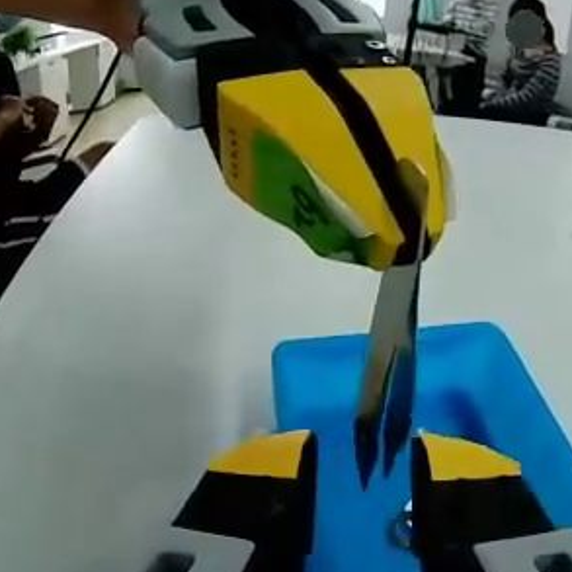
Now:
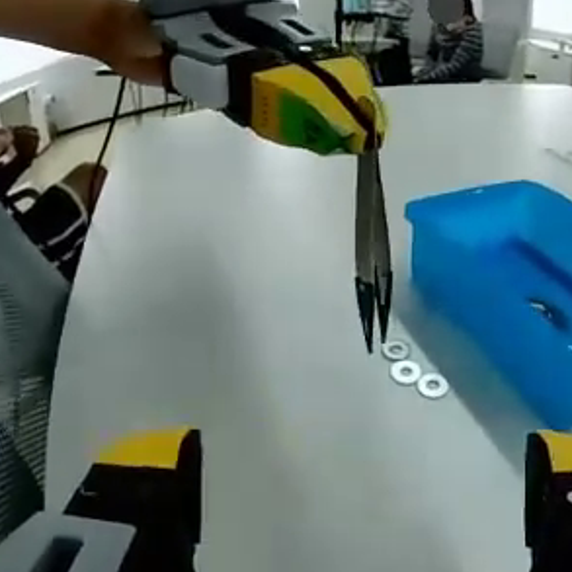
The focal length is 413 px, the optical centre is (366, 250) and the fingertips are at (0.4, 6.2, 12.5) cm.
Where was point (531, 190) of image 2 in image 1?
[494, 340]
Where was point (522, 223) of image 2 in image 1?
[476, 380]
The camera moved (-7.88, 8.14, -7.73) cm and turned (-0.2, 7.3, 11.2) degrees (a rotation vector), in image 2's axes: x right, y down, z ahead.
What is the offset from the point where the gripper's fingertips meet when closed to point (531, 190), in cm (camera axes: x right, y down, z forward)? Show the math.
Same point in image 1: (494, 340)
Lens distortion: small
Without the rotation = (494, 340) rotated by (0.2, -7.3, -11.2) degrees = (453, 315)
Disparity in y = 315 − 190 = 125 px
Pixels from centre = 315 − 250 = 65 px
Depth = (focal length × move down − pixels from centre × move ahead) ÷ disparity = (413 × 8.14 − 65 × (-7.73)) ÷ 125 = (3361.82 − (-502.45)) ÷ 125 = 3864.27 ÷ 125 = 30.9 cm
Right of the camera ≈ 13.2 cm
Down from the camera ≈ -4.8 cm
From the fingertips = (right, down, depth) − fingertips = (13.2, -4.8, 30.9) − (0.4, 6.2, 12.5) = (12.8, -11.0, 18.4) cm
Would the fingertips close on that exact spot? no
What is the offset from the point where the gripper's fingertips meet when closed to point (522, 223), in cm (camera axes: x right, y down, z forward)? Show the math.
Same point in image 1: (476, 380)
Lens distortion: small
Without the rotation = (476, 380) rotated by (0.2, -7.3, -11.2) degrees = (444, 357)
Disparity in y = 357 − 223 = 134 px
Pixels from centre = 357 − 250 = 107 px
Depth = (focal length × move down − pixels from centre × move ahead) ÷ disparity = (413 × 8.14 − 107 × (-7.73)) ÷ 134 = (3361.82 − (-827.11)) ÷ 134 = 4188.93 ÷ 134 = 31.3 cm
Right of the camera ≈ 12.4 cm
Down from the camera ≈ -2.2 cm
From the fingertips = (right, down, depth) − fingertips = (12.4, -2.2, 31.3) − (0.4, 6.2, 12.5) = (12.0, -8.4, 18.8) cm
Would the fingertips close on that exact spot? no
